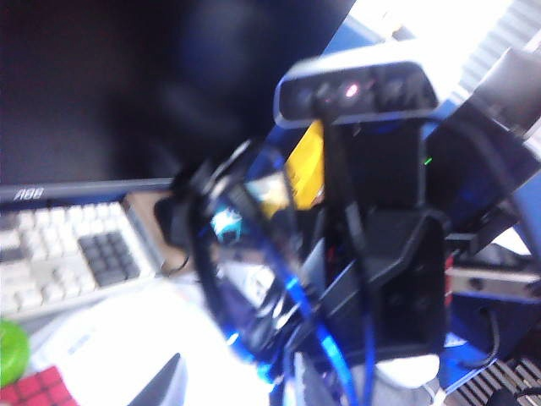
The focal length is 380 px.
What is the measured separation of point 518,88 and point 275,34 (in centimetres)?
68.2

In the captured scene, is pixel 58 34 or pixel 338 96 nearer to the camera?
pixel 338 96

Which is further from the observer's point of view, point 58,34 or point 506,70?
point 506,70

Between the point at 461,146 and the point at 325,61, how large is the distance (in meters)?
0.10

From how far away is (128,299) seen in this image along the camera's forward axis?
53.6 centimetres

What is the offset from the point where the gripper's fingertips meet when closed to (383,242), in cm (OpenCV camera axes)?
(5.2, -2.2, 6.1)

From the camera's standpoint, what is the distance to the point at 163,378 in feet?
0.28

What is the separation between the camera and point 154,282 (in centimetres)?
58.4

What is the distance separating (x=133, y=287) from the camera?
0.54m

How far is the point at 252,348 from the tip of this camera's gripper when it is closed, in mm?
27

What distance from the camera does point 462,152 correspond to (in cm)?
22.3

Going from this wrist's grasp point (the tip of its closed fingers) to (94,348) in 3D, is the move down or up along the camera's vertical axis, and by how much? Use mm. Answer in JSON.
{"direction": "down", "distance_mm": 135}

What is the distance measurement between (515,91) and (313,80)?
864mm

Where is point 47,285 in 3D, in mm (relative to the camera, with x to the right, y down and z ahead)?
(-273, 97, 458)

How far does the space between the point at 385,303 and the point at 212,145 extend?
0.37 m

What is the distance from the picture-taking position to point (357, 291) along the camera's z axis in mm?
142

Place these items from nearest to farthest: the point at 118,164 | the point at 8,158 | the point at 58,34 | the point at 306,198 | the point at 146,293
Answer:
1. the point at 58,34
2. the point at 8,158
3. the point at 118,164
4. the point at 146,293
5. the point at 306,198

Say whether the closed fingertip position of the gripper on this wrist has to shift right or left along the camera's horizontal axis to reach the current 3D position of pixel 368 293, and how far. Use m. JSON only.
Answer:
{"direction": "right", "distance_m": 0.043}

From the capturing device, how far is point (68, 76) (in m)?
0.30

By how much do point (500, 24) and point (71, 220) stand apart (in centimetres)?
286.7

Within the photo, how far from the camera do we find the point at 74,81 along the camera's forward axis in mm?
309

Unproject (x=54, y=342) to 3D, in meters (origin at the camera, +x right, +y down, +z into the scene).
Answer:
(-0.257, 0.159, 0.444)

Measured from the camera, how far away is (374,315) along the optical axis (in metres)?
0.15

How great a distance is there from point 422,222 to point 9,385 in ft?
1.29

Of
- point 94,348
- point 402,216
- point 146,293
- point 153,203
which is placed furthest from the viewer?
point 153,203

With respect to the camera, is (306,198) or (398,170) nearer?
(398,170)

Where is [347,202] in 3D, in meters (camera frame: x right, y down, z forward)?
(0.033, -0.001, 0.179)
